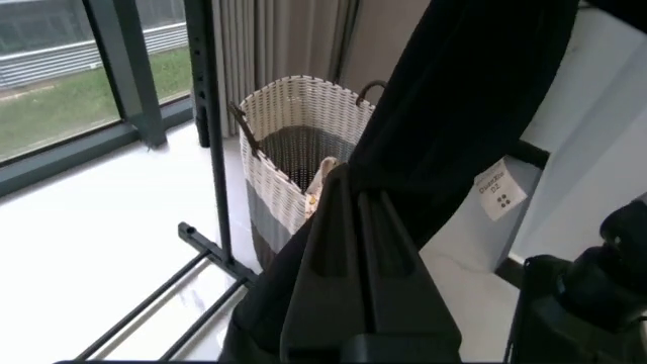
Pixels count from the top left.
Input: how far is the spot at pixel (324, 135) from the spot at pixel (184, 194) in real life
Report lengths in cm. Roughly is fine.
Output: 60 centimeters.
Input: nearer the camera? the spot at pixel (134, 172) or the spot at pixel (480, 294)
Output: The spot at pixel (480, 294).
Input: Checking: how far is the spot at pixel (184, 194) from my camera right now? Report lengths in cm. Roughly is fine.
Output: 124 centimeters.
